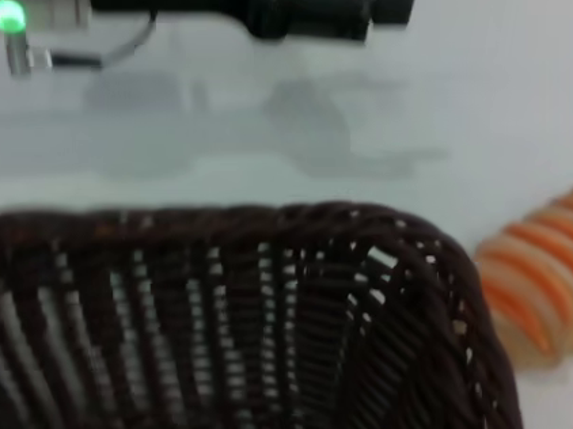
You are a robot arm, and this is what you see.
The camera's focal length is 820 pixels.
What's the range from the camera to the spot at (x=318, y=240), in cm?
That's 29.3cm.
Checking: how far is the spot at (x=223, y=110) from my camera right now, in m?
That's 0.533m.
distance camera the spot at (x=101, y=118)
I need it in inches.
It's 20.5in away.
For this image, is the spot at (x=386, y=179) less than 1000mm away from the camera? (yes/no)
yes
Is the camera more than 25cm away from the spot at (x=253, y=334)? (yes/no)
yes
